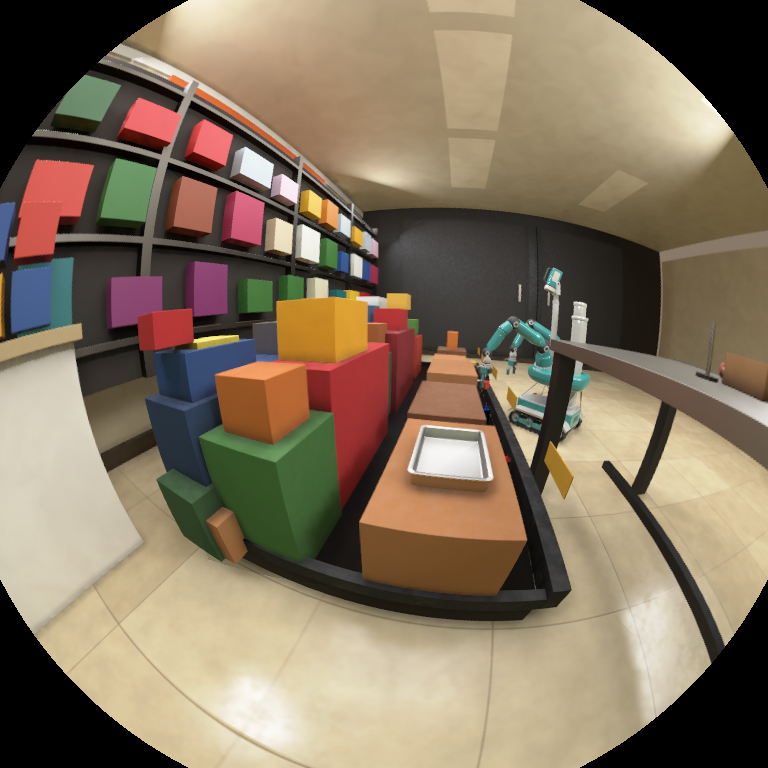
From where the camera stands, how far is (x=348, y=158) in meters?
2.711

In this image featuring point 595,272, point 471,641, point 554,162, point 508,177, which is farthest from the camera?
point 595,272

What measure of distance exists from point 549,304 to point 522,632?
538.3cm

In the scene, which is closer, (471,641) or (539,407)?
(471,641)

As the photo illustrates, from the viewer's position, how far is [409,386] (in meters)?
2.494

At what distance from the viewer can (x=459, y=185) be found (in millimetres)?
3405

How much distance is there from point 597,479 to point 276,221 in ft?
9.443

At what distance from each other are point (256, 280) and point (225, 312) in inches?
14.81

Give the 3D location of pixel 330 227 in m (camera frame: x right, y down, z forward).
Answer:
(-0.615, -1.800, 2.572)

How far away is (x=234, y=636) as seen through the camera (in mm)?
409

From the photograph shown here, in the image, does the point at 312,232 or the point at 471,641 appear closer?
the point at 471,641

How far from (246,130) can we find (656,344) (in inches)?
321.07

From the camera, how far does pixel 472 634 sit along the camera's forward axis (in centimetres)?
47.8

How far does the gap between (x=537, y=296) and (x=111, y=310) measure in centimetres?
591.6

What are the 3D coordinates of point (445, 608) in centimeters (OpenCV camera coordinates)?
(16.5, 60.2, 49.9)

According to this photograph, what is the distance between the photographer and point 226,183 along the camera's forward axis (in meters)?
1.111

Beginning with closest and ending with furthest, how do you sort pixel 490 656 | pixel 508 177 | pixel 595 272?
pixel 490 656
pixel 508 177
pixel 595 272

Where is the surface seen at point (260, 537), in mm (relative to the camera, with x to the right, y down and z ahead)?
(-363, 452, 611)

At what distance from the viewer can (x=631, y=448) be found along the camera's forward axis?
4.489ft

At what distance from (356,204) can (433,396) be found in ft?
16.249

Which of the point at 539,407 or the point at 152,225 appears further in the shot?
the point at 539,407

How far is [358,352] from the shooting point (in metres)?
1.062

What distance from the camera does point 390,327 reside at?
204.2cm
